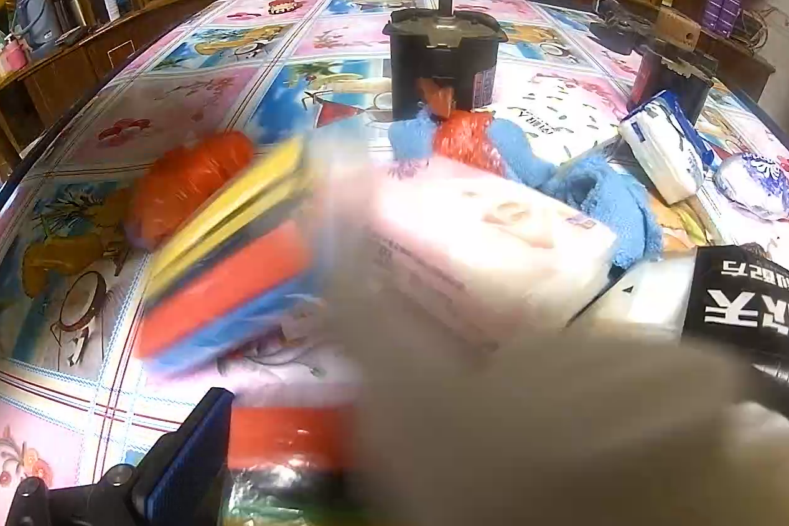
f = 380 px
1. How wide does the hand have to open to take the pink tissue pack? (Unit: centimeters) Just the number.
6.4
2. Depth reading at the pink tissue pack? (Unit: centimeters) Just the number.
9.4
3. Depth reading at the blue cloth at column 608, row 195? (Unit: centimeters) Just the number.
11.7
